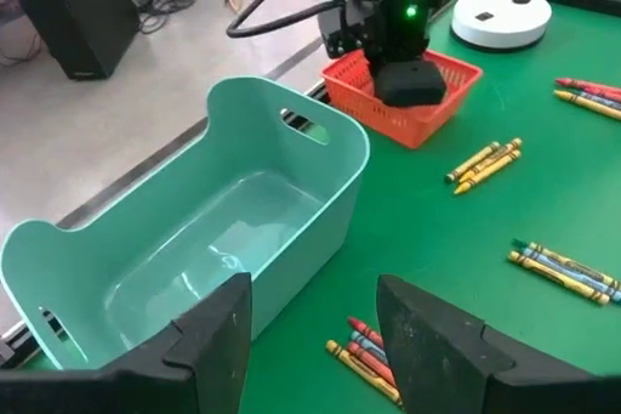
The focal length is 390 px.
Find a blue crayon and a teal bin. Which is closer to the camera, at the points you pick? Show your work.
Blue crayon: pixel (358, 338), depth ≈ 33.3 cm
Teal bin: pixel (240, 208), depth ≈ 43.4 cm
Comparison: 33.3 < 43.4
Answer: blue crayon
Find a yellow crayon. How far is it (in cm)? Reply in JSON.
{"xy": [528, 262], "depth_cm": 34.9}
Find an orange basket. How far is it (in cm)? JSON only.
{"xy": [406, 125], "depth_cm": 43.0}
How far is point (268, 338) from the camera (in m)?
0.349
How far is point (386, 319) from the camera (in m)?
0.097
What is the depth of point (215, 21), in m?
2.490
